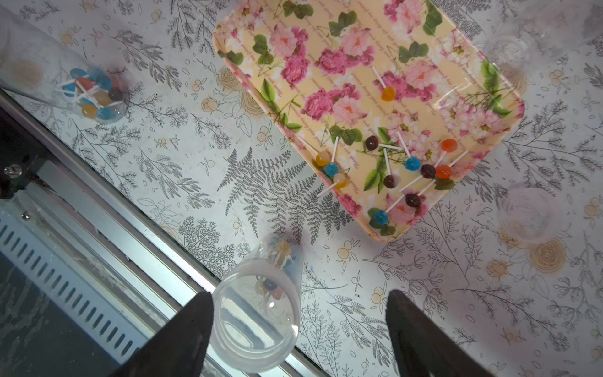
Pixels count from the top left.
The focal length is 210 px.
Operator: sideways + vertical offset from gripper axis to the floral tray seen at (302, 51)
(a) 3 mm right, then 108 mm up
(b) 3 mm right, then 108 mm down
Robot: (a) 3 mm right, then 108 mm up
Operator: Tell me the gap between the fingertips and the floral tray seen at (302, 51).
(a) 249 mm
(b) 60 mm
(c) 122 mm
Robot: (a) 249 mm
